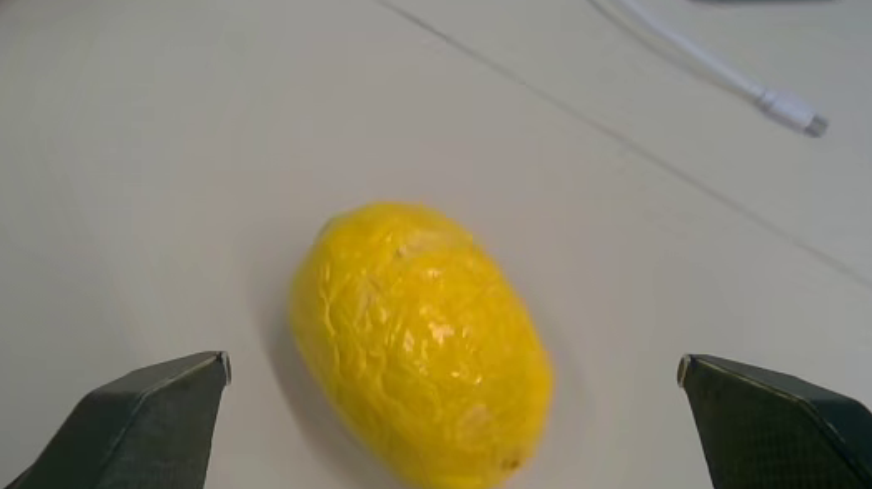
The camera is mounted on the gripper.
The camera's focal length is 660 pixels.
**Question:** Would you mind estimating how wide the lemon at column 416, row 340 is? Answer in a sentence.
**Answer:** To fit around the lemon at column 416, row 340, the fingers should spread 48 millimetres.

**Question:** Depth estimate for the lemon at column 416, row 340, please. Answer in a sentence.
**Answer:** The z-distance from the camera to the lemon at column 416, row 340 is 137 millimetres.

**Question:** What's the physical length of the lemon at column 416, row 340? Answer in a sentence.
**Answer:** Taking its longest dimension, the lemon at column 416, row 340 measures about 72 millimetres.

